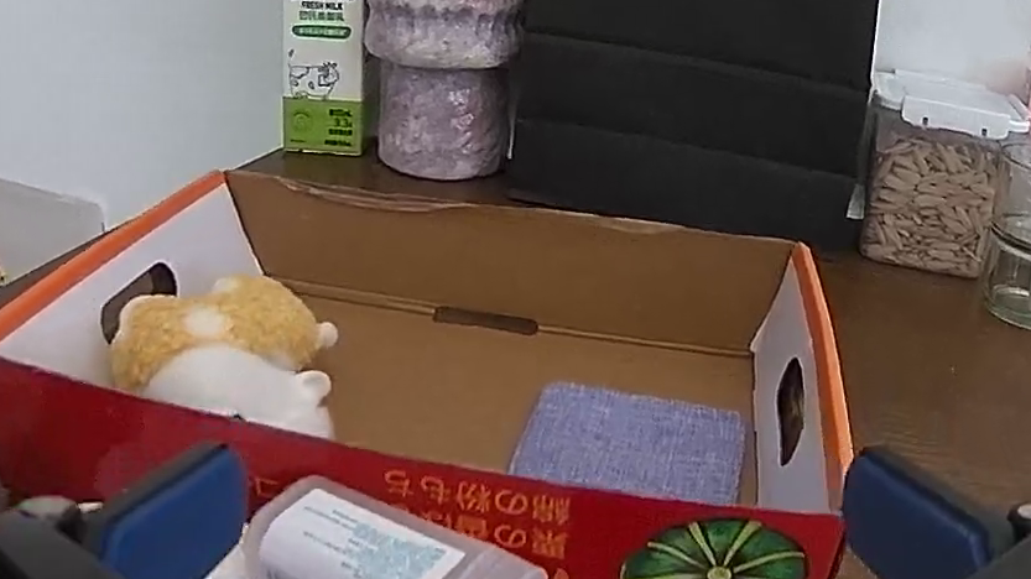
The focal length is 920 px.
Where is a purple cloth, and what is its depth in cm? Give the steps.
Pixel: (631, 443)
Opposite edges: (525, 426), (743, 463)
Size in the image = sqrt((743 - 525)**2 + (463 - 426)**2) = 221 px
Physical size ~ 10.1 cm
Distance = focal length * physical size / size in the image = 920 * 10.1 / 221 = 42.0 cm
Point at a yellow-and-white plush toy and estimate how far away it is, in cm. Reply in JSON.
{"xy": [223, 329], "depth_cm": 38.0}
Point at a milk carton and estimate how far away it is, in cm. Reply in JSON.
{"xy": [324, 22], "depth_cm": 75.1}
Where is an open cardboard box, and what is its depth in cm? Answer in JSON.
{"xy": [421, 491], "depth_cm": 28.5}
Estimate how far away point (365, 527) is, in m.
0.256
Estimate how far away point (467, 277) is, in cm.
51.5
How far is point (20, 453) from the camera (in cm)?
32.4
